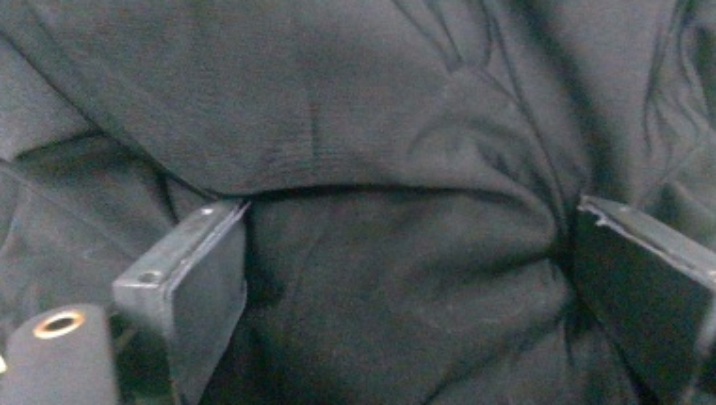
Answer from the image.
| camera-to-black cloth seen at <370, 145> distance | 3.5 in |
| camera-to-spot at <451, 130> distance | 3.6 in |
| camera-to-spot at <149, 321> distance | 2.5 in |
